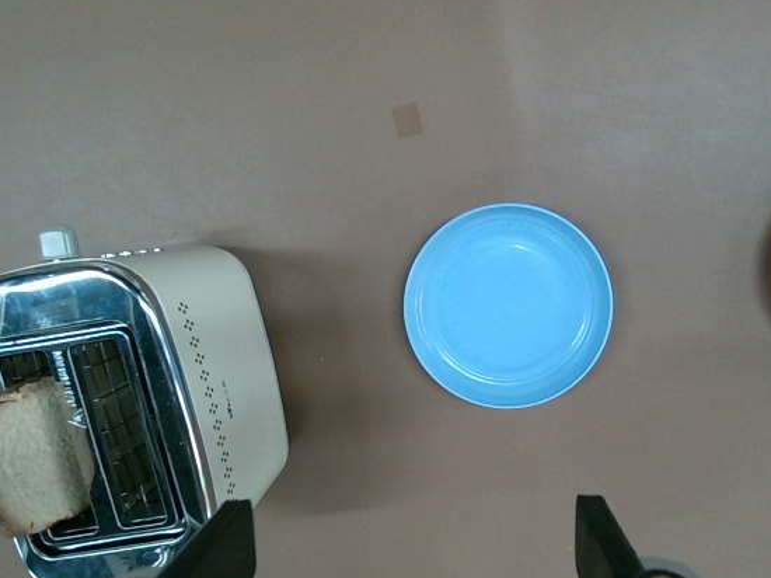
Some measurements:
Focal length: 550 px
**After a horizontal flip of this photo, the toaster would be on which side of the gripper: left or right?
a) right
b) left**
a

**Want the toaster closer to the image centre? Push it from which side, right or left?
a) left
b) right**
a

